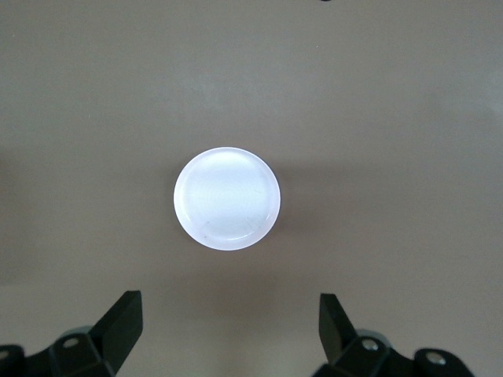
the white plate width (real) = 0.184m
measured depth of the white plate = 0.543m
